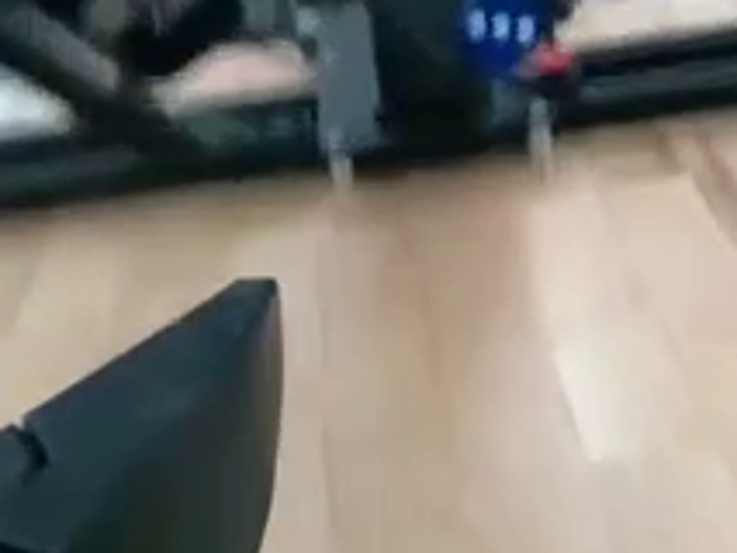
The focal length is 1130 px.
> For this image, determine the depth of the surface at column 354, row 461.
0.426 m
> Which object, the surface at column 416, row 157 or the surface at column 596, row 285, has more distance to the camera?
the surface at column 416, row 157
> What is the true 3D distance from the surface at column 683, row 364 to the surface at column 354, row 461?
0.132 m
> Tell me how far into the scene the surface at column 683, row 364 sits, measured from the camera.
0.439 m
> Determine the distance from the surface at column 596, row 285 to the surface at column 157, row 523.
0.431 m
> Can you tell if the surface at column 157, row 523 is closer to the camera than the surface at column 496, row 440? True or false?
true
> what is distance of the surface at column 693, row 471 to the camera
0.394 m
